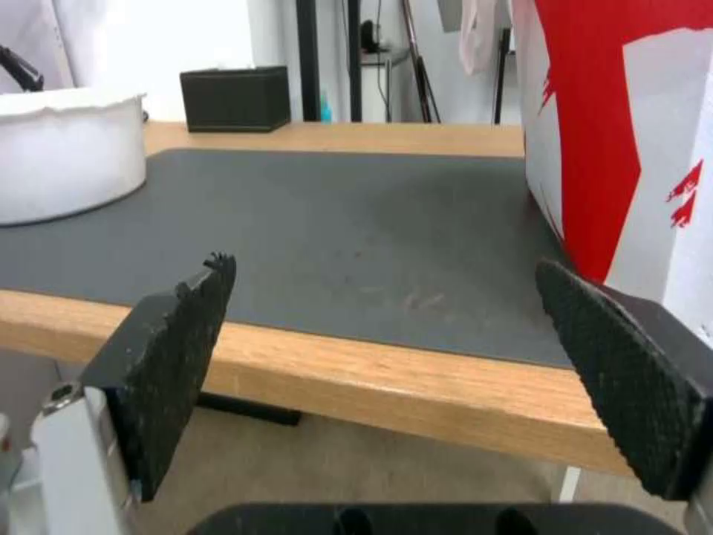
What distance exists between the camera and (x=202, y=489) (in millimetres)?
1119

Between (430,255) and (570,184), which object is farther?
(430,255)

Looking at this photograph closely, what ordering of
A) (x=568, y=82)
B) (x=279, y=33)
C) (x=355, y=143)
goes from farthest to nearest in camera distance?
(x=279, y=33) > (x=355, y=143) > (x=568, y=82)

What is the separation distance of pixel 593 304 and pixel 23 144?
0.50 m

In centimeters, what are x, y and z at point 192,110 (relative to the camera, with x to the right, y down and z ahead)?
(-36.4, -25.6, 79.2)

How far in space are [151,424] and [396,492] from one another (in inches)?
43.44

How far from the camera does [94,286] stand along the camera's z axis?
0.994ft

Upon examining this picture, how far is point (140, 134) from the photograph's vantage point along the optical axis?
0.48 meters

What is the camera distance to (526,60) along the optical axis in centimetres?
27.6

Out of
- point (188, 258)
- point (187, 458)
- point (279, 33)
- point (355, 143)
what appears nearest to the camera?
point (188, 258)

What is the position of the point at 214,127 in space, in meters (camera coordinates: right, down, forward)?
(-0.317, -0.229, 0.795)

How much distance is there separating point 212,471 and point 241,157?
878mm

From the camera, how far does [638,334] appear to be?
8.2 cm

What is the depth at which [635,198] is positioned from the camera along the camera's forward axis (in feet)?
0.64

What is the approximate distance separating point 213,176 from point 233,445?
91.9 centimetres

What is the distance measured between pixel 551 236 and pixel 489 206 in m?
0.08

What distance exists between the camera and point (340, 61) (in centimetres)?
154.3

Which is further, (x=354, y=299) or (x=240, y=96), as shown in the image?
(x=240, y=96)

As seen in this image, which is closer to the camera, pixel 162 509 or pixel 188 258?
pixel 188 258

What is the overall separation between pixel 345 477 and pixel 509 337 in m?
0.98

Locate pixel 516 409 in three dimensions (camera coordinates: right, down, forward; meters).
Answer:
(0.091, 0.062, 0.208)

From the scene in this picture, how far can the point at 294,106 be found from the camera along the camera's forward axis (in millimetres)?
1044

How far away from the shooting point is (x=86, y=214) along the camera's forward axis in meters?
0.42
